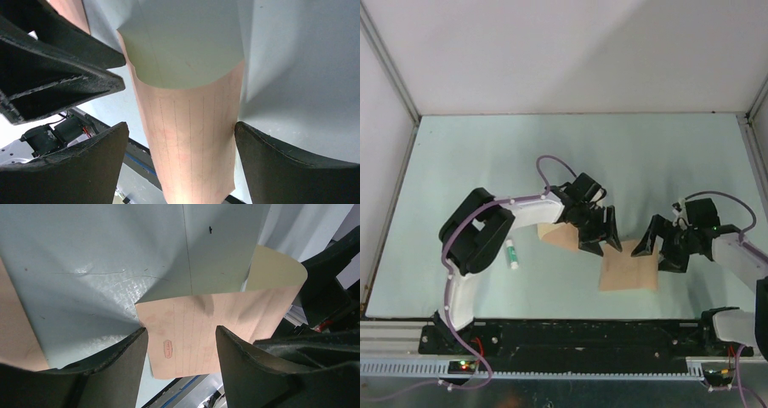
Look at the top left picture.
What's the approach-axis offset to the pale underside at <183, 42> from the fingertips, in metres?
0.048 metres

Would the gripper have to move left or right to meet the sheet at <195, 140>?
right

